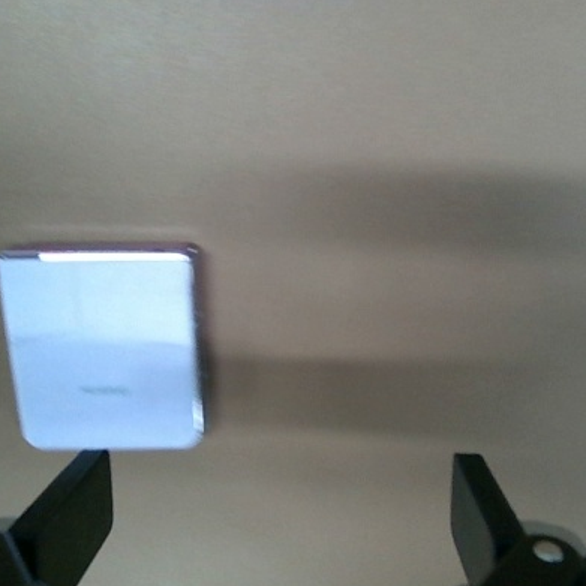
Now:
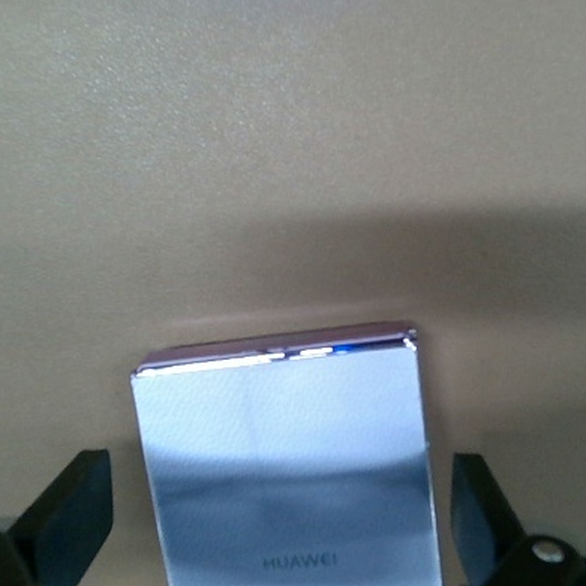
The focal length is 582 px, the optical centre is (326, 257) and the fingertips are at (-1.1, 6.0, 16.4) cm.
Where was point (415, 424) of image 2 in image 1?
[186, 311]
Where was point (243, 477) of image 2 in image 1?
[70, 333]
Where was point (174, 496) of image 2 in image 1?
[23, 342]
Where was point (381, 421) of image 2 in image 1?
[163, 307]
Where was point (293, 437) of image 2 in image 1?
[106, 311]
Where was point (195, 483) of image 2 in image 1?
[38, 334]
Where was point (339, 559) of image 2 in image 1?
[131, 392]
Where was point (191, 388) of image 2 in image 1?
[39, 272]
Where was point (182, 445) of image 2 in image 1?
[30, 308]
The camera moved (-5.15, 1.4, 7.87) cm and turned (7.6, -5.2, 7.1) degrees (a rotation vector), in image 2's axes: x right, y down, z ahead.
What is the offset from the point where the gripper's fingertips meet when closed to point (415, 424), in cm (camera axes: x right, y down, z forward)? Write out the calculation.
Same point in image 1: (186, 311)
Lens distortion: small
With the camera's turn undone = (186, 311) rotated by (-7.6, 5.2, -7.1) degrees = (251, 402)
Disparity in x = 251 - 415 = -164 px
Pixels from centre = 251 - 326 = -75 px
Depth = (focal length * move right - pixels from centre * move ahead) / disparity = (582 * (-5.15) - (-75) * 7.87) / (-164) = (-2997.3 - (-590.25)) / (-164) = -2407.05 / (-164) = 14.7 cm
Right of the camera = (x - centre x) * depth / focal length = (415 - 326) * 14.7 / 582 = 2.2 cm
Down from the camera = (y - centre y) * depth / focal length = (424 - 257) * 14.7 / 582 = 4.2 cm
Offset = (right, down, depth) - fingertips = (2.2, 4.2, 14.7) - (-1.1, 6.0, 16.4) = (3.3, -1.8, -1.7) cm
Between the fingers? no
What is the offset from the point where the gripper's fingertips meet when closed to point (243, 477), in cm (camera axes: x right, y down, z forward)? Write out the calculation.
Same point in image 1: (70, 333)
Lens distortion: small
With the camera's turn undone = (70, 333) rotated by (-7.6, 5.2, -7.1) degrees = (140, 437)
Disparity in x = 140 - 243 = -103 px
Pixels from centre = 140 - 326 = -186 px
Depth = (focal length * move right - pixels from centre * move ahead) / disparity = (582 * (-5.15) - (-186) * 7.87) / (-103) = (-2997.3 - (-1463.82)) / (-103) = -1533.48 / (-103) = 14.9 cm
Right of the camera = (x - centre x) * depth / focal length = (243 - 326) * 14.9 / 582 = -2.1 cm
Down from the camera = (y - centre y) * depth / focal length = (477 - 257) * 14.9 / 582 = 5.6 cm
Offset = (right, down, depth) - fingertips = (-2.1, 5.6, 14.9) - (-1.1, 6.0, 16.4) = (-1.0, -0.4, -1.5) cm
Between the fingers? yes
